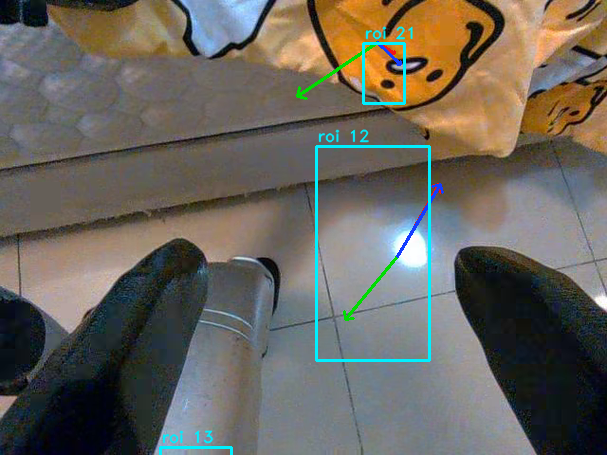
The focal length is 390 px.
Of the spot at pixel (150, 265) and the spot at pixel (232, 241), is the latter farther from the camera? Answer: Yes
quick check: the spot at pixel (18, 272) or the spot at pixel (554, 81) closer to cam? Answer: spot at pixel (554, 81)
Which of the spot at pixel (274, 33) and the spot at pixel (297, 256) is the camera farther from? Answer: spot at pixel (297, 256)
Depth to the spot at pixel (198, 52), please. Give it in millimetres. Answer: 302
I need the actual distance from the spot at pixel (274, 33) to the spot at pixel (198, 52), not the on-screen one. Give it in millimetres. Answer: 62
